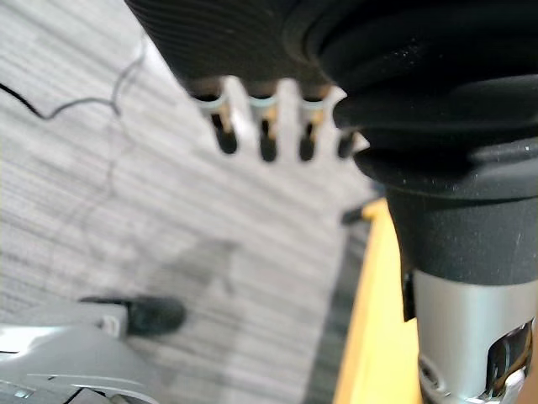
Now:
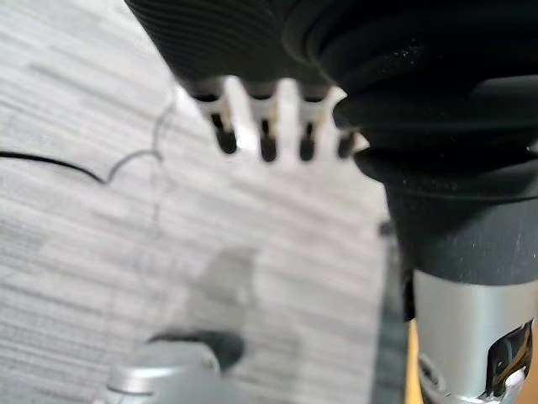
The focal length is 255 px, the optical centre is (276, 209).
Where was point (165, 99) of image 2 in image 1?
[132, 53]
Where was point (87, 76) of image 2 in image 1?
[49, 14]
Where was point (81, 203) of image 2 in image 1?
[21, 146]
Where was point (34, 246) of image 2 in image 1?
out of view
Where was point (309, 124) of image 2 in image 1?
on the gripper
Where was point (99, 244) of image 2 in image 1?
[36, 192]
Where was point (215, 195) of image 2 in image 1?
[175, 160]
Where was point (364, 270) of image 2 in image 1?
[320, 255]
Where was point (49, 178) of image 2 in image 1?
out of view
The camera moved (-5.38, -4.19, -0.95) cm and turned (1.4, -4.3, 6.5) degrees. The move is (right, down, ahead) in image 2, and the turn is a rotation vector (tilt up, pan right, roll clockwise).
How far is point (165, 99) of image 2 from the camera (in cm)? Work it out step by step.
Same point in image 1: (132, 53)
Lens distortion: small
Without the rotation = (132, 53) rotated by (-1.4, 4.3, -6.5) degrees = (143, 83)
Disparity in x = 143 - 165 = -22 px
Pixels from centre = 143 - 276 = -133 px
Depth = (focal length * move right - pixels from centre * move ahead) / disparity = (255 * (-5.38) - (-133) * (-0.95)) / (-22) = (-1371.9 - 126.35) / (-22) = -1498.25 / (-22) = 68.1 cm
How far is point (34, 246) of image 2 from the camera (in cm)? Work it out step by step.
Same point in image 1: out of view, so can't triangulate
Depth: about 49.3 cm
